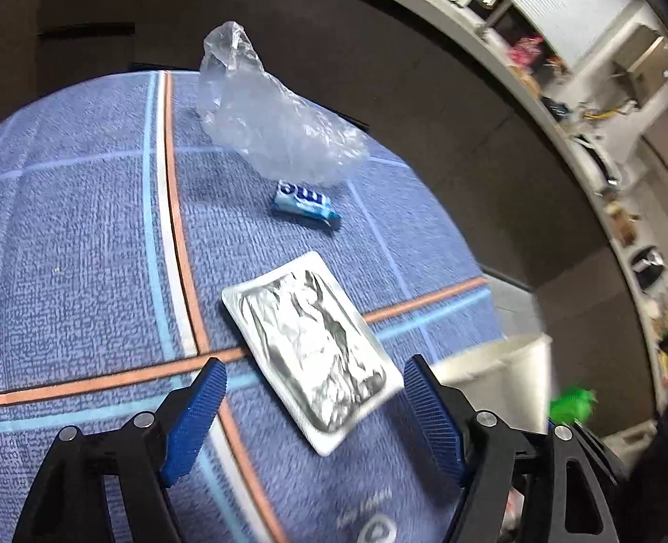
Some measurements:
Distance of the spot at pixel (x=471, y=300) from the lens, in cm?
25 centimeters.
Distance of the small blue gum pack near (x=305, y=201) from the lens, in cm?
19 centimeters.
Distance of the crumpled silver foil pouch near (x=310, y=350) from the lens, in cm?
14 centimeters.
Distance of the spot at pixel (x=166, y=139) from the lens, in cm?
18 centimeters.
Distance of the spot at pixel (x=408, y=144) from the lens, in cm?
78 centimeters.
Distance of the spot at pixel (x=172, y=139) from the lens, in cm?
18 centimeters.
